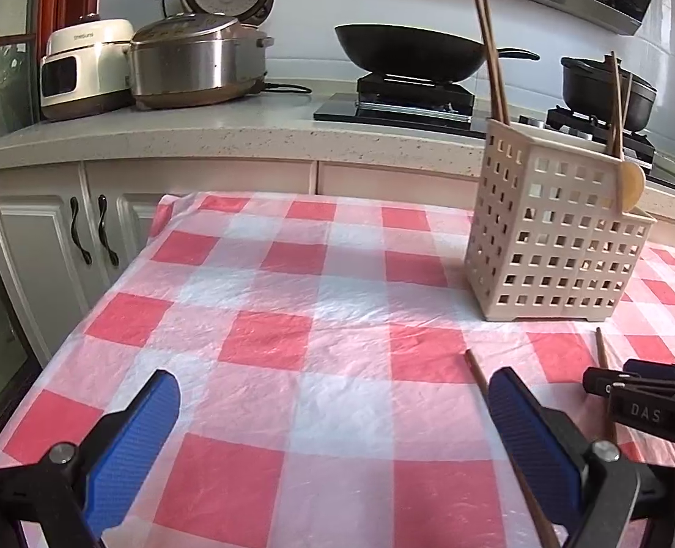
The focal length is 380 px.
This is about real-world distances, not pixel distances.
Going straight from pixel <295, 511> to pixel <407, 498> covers 55 mm.
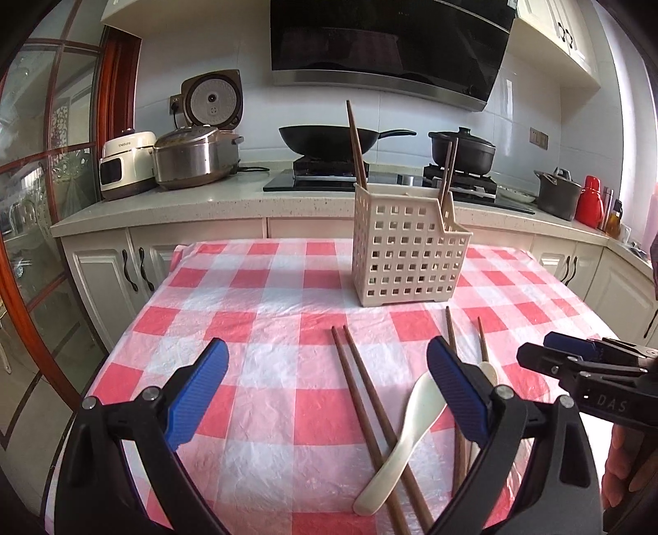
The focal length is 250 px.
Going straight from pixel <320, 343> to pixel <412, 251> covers 157 mm.
